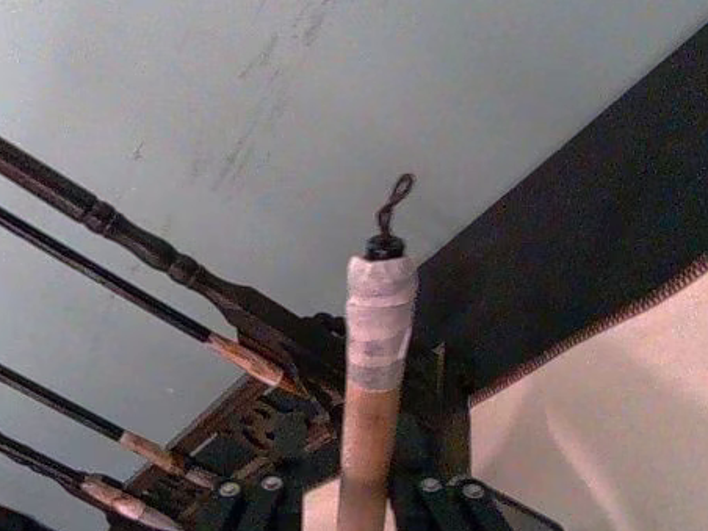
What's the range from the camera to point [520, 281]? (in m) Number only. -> 0.345
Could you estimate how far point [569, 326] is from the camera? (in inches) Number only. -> 11.5
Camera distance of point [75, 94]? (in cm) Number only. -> 41.3
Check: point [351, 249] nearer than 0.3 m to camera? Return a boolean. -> False
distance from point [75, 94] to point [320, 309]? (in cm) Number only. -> 25.4
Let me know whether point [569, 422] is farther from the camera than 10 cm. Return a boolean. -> True
